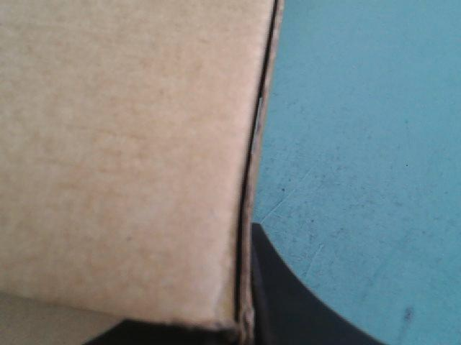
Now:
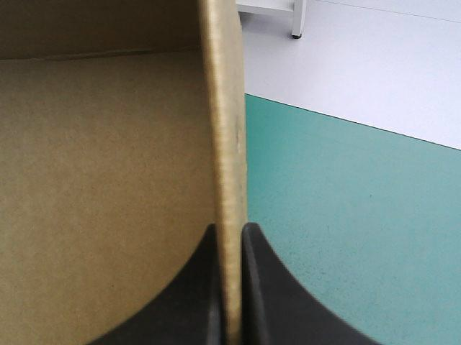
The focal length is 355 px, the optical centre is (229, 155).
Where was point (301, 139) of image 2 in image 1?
out of view
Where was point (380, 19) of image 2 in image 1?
out of view
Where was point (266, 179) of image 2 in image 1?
[294, 33]
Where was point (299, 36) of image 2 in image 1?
out of view
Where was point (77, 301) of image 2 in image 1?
out of view
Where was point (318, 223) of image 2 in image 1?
[389, 116]
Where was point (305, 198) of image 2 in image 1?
[365, 71]
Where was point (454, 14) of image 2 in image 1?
out of view
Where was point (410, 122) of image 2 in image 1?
out of view
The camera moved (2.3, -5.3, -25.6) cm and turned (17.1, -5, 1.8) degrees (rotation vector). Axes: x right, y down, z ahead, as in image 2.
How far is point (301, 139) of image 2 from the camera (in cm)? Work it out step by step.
Same point in image 1: out of view, so can't triangulate
Depth by eye ~ 63.3 cm
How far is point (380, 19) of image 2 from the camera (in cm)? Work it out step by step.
Same point in image 1: out of view, so can't triangulate
Depth by eye ~ 81.7 cm
